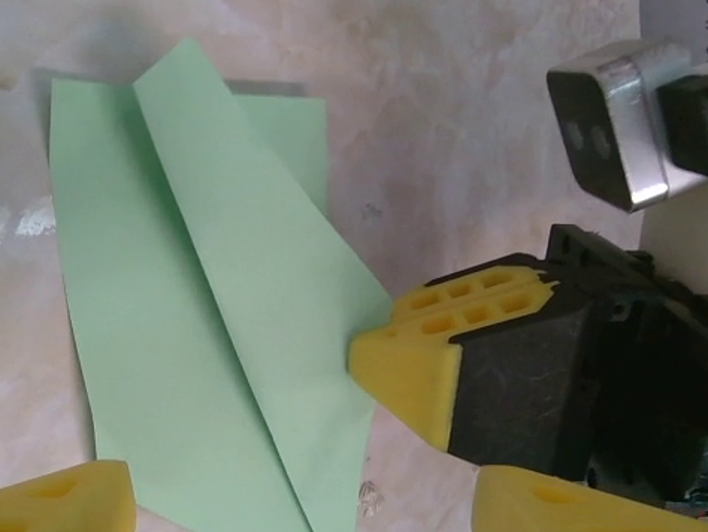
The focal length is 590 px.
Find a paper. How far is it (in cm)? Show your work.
Position in the image: (238, 425)
Endpoints: (80, 359), (387, 298)
Span in the image = sqrt((387 - 80)**2 + (359 - 298)**2) = 313 px
Real span ~ 9.2 cm
Depth = focal length * real span / span in the image = 590 * 9.2 / 313 = 17.3 cm
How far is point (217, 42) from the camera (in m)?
0.173
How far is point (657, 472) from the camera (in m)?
0.144
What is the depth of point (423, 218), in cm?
26.2
